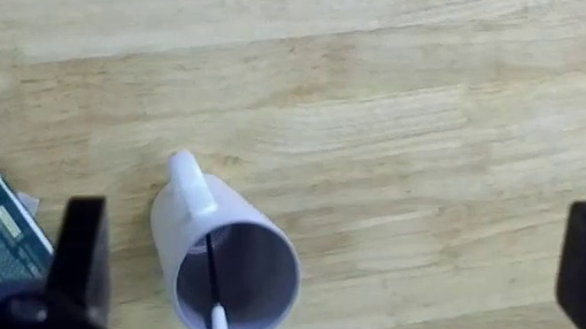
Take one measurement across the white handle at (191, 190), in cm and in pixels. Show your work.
Real size ≈ 4.2 cm
Opposite edges: (176, 153), (202, 214)
Size in the image = √((202 − 176)² + (214 − 153)²) = 66 px
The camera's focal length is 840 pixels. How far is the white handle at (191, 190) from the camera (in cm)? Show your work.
Depth = focal length × real size ÷ size in the image = 840 × 4.2 ÷ 66 = 53.5 cm
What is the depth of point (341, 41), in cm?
63.9
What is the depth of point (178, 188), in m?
0.54
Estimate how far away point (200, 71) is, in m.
0.62
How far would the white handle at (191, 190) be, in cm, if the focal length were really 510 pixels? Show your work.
Depth = focal length × real size ÷ size in the image = 510 × 4.2 ÷ 66 = 32.5 cm
